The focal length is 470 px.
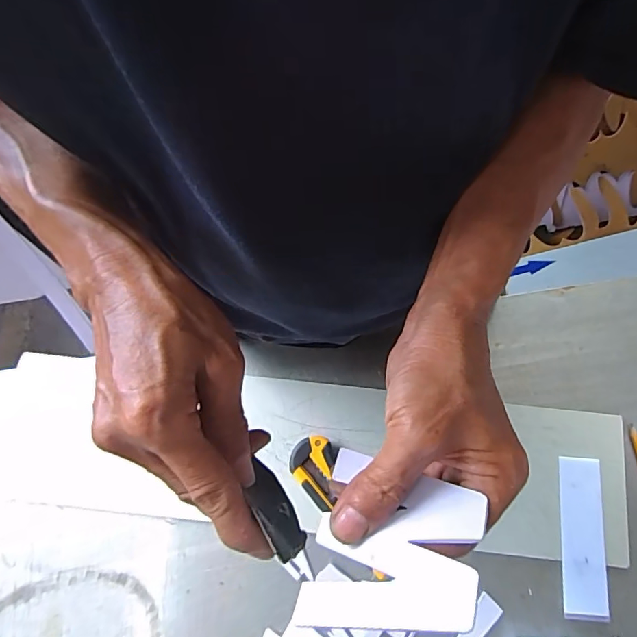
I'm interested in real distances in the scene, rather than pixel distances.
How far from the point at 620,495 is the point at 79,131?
0.50m

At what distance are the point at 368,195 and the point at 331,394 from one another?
245 millimetres

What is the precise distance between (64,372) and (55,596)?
209mm

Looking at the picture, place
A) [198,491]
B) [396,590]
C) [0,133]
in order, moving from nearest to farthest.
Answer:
[396,590]
[198,491]
[0,133]

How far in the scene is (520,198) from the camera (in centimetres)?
26.1

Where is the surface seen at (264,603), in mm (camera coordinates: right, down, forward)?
(-44, 252, 415)

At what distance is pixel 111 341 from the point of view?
23.6 centimetres

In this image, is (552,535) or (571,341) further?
(571,341)

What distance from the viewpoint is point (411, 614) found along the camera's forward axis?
0.631ft

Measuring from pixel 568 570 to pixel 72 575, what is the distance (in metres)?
0.45

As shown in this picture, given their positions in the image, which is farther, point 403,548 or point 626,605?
point 626,605

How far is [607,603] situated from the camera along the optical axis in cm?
36.3

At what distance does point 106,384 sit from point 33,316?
136.4cm

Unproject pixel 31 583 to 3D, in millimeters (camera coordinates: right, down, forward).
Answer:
(-250, 239, 455)

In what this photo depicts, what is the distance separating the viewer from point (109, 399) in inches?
9.16

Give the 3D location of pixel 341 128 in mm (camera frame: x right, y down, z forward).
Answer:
(14, -97, 243)

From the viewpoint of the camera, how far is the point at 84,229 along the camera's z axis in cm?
26.3

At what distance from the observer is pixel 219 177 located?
24.9 centimetres

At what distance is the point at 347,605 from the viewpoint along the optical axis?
20.5 centimetres

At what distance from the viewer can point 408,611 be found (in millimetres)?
193

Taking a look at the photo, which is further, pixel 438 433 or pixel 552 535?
pixel 552 535

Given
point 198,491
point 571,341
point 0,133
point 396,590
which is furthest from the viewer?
point 571,341

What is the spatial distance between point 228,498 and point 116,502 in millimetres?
295
